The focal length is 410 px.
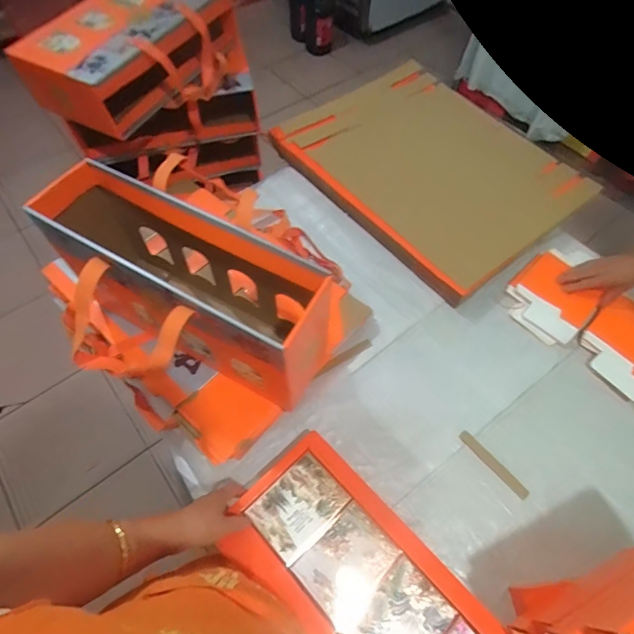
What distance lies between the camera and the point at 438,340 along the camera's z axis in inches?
31.41

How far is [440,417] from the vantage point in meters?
0.723

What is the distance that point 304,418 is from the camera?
2.337 feet

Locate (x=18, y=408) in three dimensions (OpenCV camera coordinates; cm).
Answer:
(-104.2, 31.8, 142.7)

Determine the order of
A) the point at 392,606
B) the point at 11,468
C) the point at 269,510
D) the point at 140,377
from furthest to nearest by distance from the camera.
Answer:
the point at 11,468 > the point at 140,377 > the point at 269,510 > the point at 392,606

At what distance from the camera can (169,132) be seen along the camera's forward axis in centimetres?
99.6

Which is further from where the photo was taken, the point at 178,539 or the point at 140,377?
the point at 140,377

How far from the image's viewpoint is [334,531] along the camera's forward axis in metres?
0.588

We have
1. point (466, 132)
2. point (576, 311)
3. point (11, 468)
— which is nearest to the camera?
point (576, 311)

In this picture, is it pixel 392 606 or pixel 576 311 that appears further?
pixel 576 311

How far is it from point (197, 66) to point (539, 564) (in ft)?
3.846

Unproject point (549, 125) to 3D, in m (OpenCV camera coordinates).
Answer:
(0.996, -0.820, 1.749)

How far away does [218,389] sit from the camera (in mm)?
688

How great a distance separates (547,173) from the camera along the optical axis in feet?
3.148

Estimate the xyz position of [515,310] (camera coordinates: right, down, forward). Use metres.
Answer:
(0.399, -0.014, 0.824)

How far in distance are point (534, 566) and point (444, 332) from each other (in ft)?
1.316

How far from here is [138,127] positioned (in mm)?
941

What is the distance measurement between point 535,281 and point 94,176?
2.744ft

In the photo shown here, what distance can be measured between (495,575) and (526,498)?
0.415ft

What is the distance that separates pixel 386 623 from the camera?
0.530 metres

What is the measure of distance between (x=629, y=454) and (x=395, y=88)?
100.6 centimetres

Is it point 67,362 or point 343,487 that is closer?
point 343,487

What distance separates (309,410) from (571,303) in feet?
1.826
